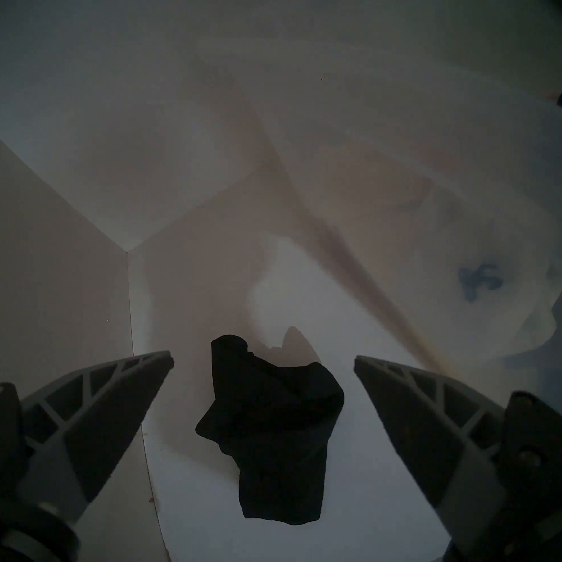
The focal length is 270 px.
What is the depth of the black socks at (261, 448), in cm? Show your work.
Real size ≈ 12.9 cm
Edges: (246, 517), (279, 366)
Size in the image = √((279 - 246)² + (517 - 366)²) = 155 px
Distance from the camera = focal length × real size / size in the image = 270 × 12.9 / 155 = 22.5 cm
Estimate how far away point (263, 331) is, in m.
0.292
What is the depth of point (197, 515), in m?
0.223
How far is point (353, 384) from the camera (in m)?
0.229
